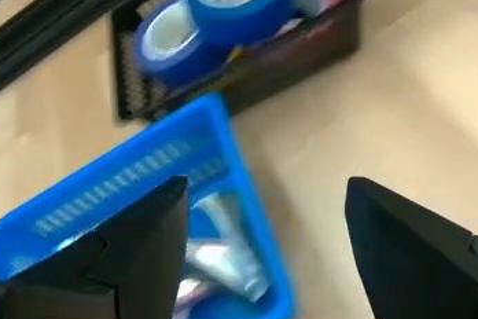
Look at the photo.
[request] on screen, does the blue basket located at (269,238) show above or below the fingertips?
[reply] In the camera image, the blue basket located at (269,238) is below the fingertips.
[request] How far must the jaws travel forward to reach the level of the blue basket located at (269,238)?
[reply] Close to 2.0 inches.
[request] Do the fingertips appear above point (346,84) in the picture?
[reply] No.
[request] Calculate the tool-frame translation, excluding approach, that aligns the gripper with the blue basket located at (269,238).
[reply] Move the gripper 0.3 inches to the right and 1.9 inches down.
